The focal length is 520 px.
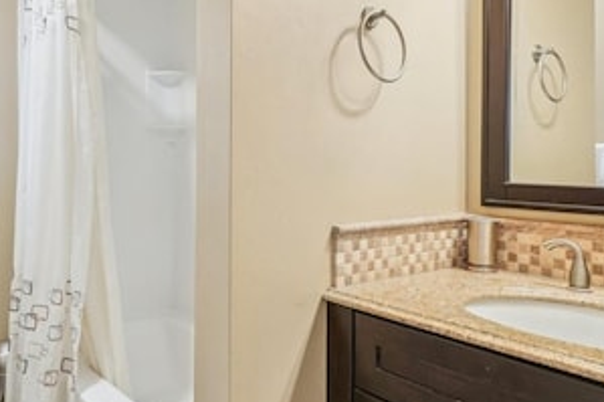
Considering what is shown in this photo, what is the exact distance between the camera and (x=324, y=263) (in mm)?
1210

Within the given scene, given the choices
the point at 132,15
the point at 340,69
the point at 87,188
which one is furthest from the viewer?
the point at 132,15

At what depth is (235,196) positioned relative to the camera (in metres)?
1.02

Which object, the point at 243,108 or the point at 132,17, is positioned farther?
the point at 132,17

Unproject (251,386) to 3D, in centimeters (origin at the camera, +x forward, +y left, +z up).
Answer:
(110, 11, -37)

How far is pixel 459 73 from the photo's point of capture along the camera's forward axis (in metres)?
1.54

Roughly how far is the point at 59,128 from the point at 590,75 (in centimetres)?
158

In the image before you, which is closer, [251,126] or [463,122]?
[251,126]

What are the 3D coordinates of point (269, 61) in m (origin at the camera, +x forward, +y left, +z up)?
(1.06, 0.07, 0.29)

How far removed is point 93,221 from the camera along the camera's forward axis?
5.88ft

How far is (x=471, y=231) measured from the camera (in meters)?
1.51

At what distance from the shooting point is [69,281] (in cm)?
176

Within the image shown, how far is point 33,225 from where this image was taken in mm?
1800

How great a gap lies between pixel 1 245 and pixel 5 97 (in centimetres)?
67

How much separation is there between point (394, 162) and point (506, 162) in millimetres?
340

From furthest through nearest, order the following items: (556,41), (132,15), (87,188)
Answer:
(132,15) > (87,188) > (556,41)

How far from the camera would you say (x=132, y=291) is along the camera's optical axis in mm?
2525

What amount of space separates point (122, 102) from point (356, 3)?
1557 millimetres

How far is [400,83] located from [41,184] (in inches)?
50.5

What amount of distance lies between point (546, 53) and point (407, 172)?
1.57 feet

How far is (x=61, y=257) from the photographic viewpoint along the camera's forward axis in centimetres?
176

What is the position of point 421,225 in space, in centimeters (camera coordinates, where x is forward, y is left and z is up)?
(143, -28, -5)

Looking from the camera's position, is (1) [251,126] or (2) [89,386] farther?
(2) [89,386]
